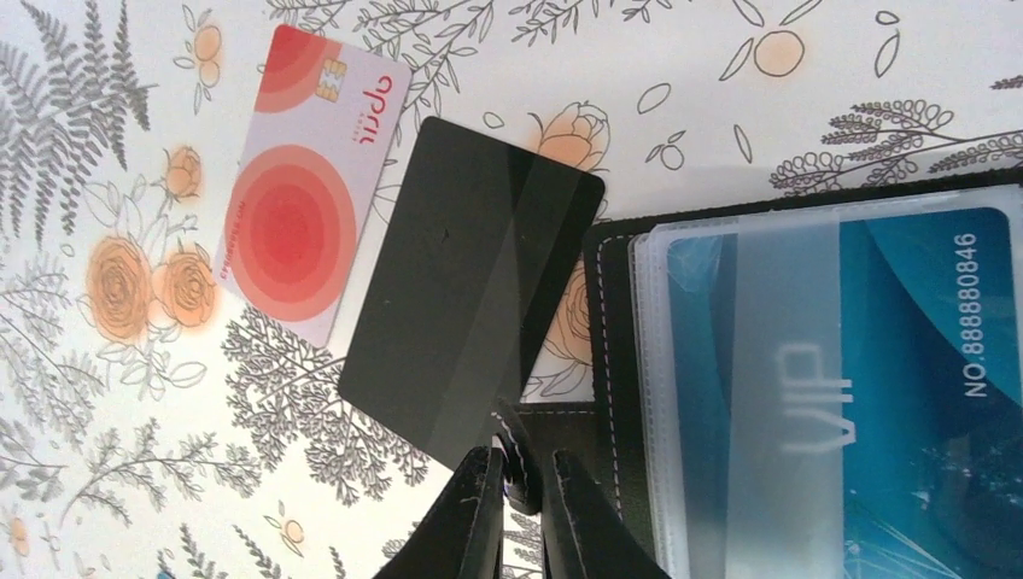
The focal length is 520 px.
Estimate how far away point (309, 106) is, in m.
0.155
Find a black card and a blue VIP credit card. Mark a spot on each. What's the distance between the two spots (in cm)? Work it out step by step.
Black card: at (495, 208), depth ≈ 13.2 cm
Blue VIP credit card: at (931, 409), depth ≈ 8.8 cm
Difference in the image plane ≈ 8.6 cm
Depth difference = 13.2 − 8.8 = 4.4 cm
Distance = √(difference in the image plane² + depth difference²) = √(8.6² + 4.4²) = 9.7 cm
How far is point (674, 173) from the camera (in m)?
0.114
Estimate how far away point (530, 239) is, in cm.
12.9
